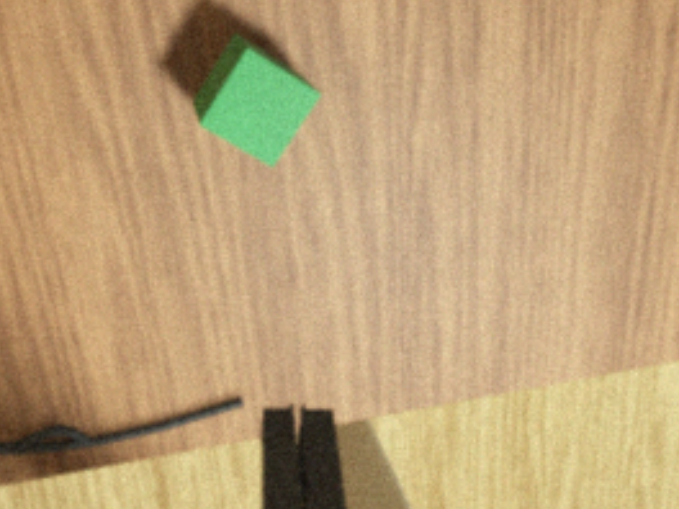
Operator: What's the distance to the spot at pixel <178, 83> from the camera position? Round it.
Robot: Maybe 29 centimeters.
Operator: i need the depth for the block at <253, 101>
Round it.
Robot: I'd say 26 centimeters.
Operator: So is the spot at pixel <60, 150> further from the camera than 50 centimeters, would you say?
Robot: No
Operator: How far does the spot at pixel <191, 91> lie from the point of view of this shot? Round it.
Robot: I'd estimate 29 centimeters.
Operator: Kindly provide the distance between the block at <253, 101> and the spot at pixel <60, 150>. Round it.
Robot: Just about 8 centimeters.
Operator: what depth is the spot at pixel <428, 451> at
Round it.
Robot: The camera is 133 centimeters from the spot at pixel <428, 451>.
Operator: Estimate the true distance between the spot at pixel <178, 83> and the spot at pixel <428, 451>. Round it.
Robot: That's roughly 113 centimeters.
